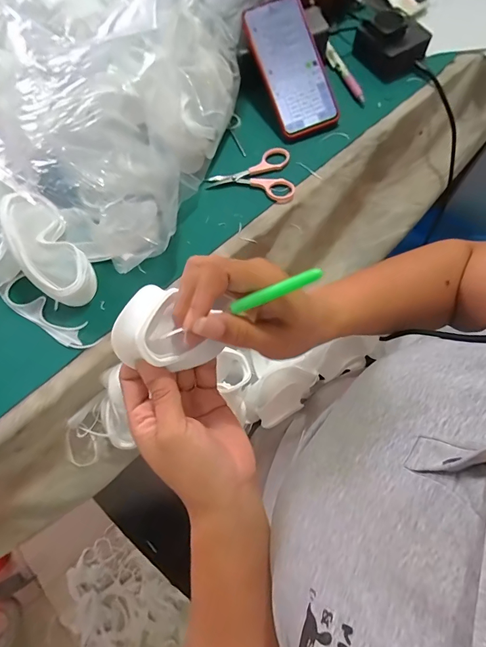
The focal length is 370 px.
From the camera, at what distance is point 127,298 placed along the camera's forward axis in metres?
0.42

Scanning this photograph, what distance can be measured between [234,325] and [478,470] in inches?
5.96

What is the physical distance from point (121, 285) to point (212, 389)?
0.661 feet

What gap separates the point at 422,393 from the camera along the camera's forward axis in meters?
0.25

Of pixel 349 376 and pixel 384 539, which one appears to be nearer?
pixel 384 539

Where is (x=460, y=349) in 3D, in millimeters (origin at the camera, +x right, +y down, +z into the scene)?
(156, 19, 266)

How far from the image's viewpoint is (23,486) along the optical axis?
442mm

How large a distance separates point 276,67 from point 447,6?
0.35 meters

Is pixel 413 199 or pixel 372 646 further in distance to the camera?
pixel 413 199

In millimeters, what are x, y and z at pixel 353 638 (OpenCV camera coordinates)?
(54, 155, 182)

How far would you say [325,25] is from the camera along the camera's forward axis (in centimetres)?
47.7

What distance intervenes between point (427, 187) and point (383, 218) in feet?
0.29

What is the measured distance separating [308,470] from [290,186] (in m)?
0.33

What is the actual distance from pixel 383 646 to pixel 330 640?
0.03 metres

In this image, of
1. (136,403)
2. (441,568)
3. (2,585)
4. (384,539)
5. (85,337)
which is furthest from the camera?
(2,585)

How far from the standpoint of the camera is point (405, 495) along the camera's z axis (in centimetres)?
20.3

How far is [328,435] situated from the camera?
0.935 feet

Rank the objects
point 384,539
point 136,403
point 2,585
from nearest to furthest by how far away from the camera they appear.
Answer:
point 384,539 < point 136,403 < point 2,585

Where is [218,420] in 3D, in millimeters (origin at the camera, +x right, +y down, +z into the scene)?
(-19, 75, 285)

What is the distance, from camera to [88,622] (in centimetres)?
94.8

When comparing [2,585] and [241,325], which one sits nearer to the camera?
[241,325]

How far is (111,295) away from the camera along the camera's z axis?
42.4 centimetres

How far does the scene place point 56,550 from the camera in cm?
100.9
